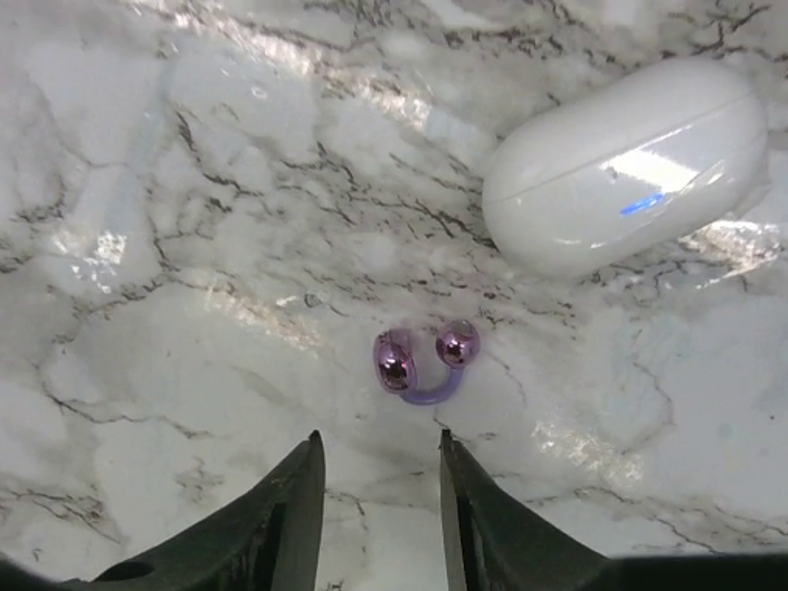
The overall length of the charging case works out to 7cm.
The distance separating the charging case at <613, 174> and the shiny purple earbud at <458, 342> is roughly 6cm.
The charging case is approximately 4cm in width.
